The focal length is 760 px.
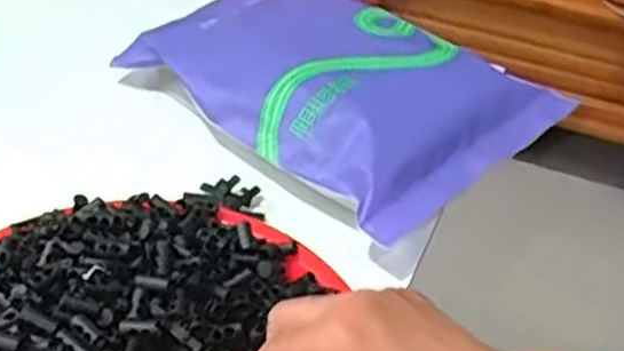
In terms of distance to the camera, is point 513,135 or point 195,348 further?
point 513,135

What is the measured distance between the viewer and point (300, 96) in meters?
0.525

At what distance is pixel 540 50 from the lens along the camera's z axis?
1.237 meters

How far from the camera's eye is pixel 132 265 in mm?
396

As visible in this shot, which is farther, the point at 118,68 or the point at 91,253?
the point at 118,68

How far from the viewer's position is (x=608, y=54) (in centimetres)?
119.9

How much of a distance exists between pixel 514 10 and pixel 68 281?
3.253ft

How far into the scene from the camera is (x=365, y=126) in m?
0.498

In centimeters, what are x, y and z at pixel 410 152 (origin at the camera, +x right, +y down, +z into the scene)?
(6.3, -1.4, 49.5)

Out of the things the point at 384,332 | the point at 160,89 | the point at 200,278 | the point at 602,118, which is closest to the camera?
the point at 384,332

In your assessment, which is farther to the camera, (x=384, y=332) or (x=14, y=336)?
(x=14, y=336)

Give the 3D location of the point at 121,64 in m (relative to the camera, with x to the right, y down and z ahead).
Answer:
(-0.146, -0.085, 0.601)

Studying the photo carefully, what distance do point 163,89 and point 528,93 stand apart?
27.8cm

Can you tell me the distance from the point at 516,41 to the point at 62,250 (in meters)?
0.997

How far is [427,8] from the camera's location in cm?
129.4

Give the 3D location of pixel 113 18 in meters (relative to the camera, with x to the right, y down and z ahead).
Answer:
(-0.179, -0.140, 0.708)

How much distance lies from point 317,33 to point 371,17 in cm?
4.4

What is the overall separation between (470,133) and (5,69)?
39.3cm

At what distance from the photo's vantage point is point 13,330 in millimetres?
356

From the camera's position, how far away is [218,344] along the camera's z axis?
1.270ft

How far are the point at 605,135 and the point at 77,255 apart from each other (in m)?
1.052

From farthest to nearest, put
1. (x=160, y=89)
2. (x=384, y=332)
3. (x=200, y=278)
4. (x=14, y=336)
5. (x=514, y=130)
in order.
(x=160, y=89) > (x=514, y=130) > (x=200, y=278) > (x=14, y=336) > (x=384, y=332)

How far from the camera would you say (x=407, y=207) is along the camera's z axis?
1.562ft
